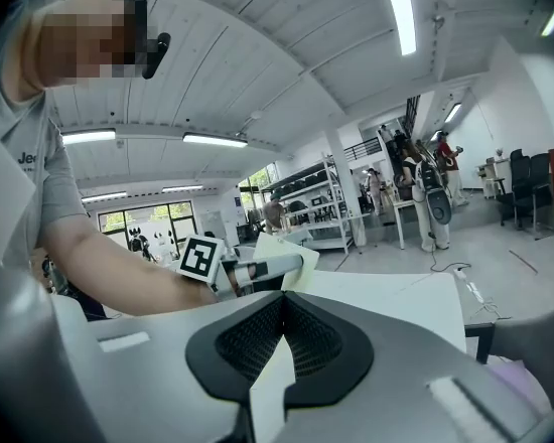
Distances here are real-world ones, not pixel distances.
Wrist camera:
The segment joining the point at (243,108) and the point at (240,125) has a length of 0.49 metres.
Of the point at (243,108) and the point at (382,229), the shallower in depth is the point at (243,108).
The point at (319,197) and the point at (190,185) sit about 3.83 metres from each other.
Looking through the camera, the point at (164,126) is about 1.94 metres away.
The point at (389,241) and the point at (382,229) sit about 0.28 metres from each other.
Depth comparison of the point at (319,197) and the point at (190,185): the farther is the point at (190,185).
The depth of the point at (389,241) is 2.57 metres.
